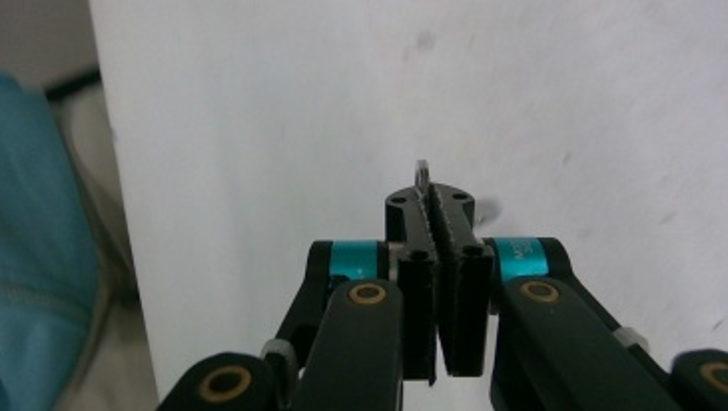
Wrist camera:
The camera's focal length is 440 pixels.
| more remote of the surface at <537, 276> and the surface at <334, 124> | the surface at <334, 124> |
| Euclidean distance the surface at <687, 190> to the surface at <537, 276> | 136 mm |
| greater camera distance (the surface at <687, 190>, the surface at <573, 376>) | the surface at <687, 190> |
